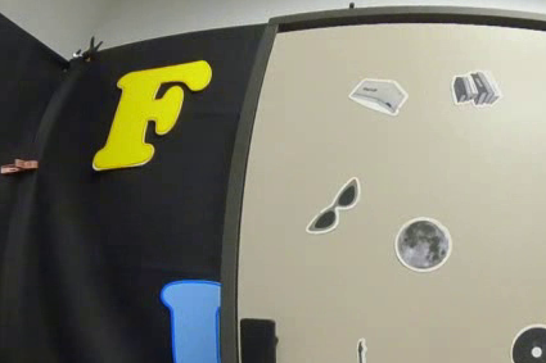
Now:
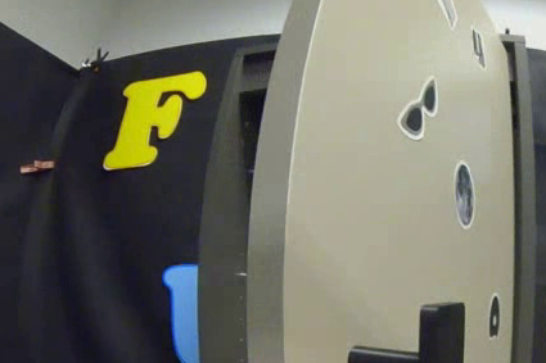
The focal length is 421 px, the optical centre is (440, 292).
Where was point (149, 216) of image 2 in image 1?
[144, 224]
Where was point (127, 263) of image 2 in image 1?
[120, 279]
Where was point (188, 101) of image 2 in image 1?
[190, 93]
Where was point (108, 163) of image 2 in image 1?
[98, 163]
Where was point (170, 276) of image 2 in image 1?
[169, 294]
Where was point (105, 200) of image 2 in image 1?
[95, 206]
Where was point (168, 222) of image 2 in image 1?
[167, 231]
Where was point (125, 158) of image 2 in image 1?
[117, 157]
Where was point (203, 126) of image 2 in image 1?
[211, 125]
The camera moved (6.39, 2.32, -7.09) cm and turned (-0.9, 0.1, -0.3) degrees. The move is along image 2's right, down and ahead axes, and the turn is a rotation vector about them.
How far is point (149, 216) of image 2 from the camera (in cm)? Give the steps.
Match in image 1: (144, 224)
Lens distortion: too large to triangulate
Depth by eye ≈ 69.7 cm
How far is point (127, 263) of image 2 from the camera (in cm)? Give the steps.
Match in image 1: (120, 279)
Lens distortion: too large to triangulate
Depth by eye ≈ 69.1 cm
